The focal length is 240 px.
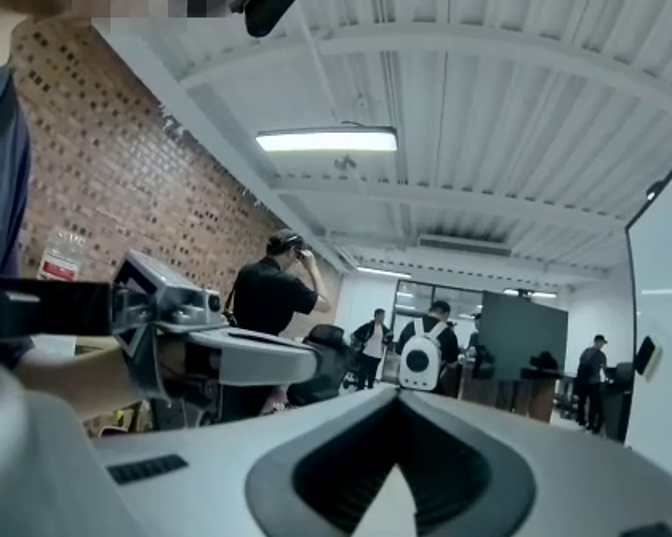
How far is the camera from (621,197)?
1410mm

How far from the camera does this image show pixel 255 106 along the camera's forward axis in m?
2.10

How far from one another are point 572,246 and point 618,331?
182.6 cm

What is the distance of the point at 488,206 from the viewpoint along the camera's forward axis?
2318mm

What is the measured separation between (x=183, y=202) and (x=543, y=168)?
341.9 centimetres

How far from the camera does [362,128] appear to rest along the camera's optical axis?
155.6 cm

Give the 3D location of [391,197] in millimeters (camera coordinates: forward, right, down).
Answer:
(2723, 624, -840)

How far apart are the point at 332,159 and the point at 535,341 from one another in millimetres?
2825

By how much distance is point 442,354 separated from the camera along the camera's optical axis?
6.040ft

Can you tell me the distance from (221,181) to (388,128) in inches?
73.92

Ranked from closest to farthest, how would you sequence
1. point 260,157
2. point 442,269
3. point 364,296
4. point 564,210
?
1. point 564,210
2. point 260,157
3. point 442,269
4. point 364,296

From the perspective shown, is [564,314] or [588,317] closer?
[564,314]

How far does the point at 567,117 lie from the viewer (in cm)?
109.1

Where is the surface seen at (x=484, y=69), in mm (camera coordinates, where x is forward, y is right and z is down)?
(1113, 888, -1331)

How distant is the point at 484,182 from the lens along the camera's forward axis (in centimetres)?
221.0

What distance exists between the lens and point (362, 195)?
9.421 ft

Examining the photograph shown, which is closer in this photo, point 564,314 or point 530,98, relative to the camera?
point 530,98

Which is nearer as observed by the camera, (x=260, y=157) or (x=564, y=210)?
(x=564, y=210)

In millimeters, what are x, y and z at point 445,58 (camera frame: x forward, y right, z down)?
(1160, 628, -1384)

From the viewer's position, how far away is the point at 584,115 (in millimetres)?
992

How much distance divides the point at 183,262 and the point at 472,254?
3630 mm

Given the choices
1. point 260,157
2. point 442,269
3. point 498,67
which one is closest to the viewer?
point 498,67

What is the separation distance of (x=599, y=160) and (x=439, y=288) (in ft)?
11.18
